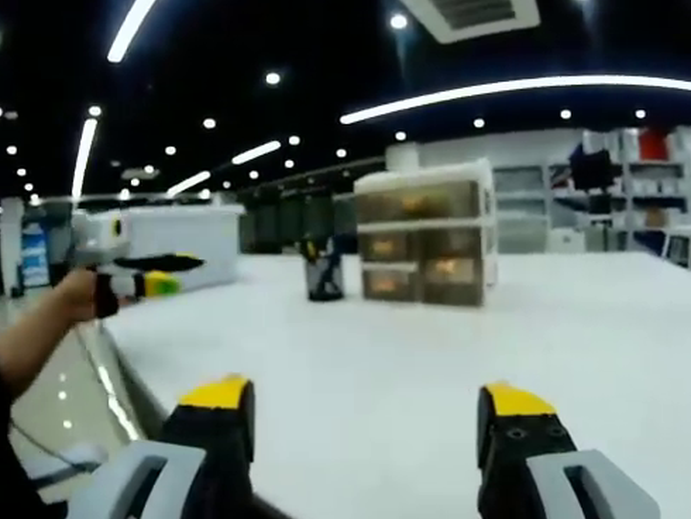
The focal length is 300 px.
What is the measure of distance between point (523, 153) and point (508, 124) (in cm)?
57.4

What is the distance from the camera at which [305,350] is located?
35.4cm

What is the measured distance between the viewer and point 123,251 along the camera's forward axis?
0.33 metres

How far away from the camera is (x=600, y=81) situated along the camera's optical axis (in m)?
2.04

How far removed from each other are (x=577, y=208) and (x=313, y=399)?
513.2 cm

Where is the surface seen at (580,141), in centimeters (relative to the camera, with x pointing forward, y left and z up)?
(371.5, -405.4, 203.8)

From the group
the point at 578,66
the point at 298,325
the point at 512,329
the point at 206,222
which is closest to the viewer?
the point at 512,329

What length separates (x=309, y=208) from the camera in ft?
19.65

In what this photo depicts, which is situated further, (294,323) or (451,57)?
(451,57)

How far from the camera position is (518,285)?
1.802 feet

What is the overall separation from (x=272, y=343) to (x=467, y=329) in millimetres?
260

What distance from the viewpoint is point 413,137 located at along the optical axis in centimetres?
527.6

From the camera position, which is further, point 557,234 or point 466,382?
point 557,234

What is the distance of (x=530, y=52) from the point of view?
7.295 feet

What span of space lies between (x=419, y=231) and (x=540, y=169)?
4.97 metres

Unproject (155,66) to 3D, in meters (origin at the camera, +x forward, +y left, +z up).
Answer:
(2.303, 2.172, 2.074)

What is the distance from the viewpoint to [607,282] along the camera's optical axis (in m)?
0.45
